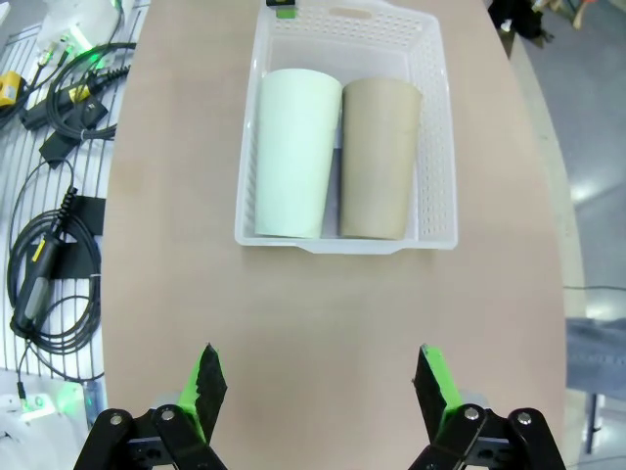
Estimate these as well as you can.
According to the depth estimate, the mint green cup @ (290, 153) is 31 cm from the camera.
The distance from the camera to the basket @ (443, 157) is 35 cm.
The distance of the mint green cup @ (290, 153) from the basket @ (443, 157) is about 16 cm.
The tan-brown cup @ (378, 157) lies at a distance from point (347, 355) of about 21 cm.
